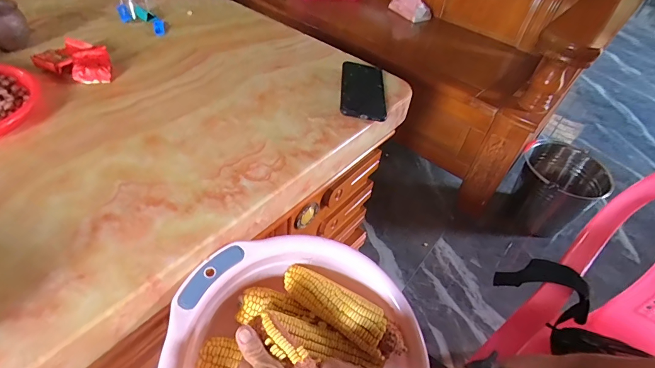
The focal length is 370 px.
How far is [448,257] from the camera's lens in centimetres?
110.5

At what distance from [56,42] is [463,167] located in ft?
3.561

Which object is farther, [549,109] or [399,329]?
[549,109]

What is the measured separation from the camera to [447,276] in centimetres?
105.8

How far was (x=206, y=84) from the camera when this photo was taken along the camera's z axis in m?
0.608

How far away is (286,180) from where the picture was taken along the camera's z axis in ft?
1.537

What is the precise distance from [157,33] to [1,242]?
0.495 m

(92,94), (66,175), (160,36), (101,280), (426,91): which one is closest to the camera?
(101,280)

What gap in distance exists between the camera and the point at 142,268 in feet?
1.211

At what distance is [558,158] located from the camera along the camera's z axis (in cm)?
123.0

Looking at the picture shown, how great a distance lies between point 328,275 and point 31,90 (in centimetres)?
50.9

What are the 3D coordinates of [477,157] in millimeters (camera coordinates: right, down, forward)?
(464, -83, 1143)

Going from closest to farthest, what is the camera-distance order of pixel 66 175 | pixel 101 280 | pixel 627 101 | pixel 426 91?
pixel 101 280
pixel 66 175
pixel 426 91
pixel 627 101

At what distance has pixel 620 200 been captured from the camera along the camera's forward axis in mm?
555

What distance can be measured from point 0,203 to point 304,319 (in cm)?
36.5

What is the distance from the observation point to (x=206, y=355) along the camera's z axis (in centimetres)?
41.1

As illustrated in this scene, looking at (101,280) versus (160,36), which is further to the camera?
(160,36)

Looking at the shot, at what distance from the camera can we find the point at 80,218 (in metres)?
0.402

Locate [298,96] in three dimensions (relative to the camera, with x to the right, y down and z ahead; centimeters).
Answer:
(-4.7, -14.4, 60.9)

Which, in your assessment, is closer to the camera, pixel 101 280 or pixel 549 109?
pixel 101 280

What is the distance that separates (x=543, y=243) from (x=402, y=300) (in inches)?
38.07

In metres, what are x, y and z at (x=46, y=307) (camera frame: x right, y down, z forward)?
(-0.254, 0.112, 0.334)

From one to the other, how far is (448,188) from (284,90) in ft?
2.984
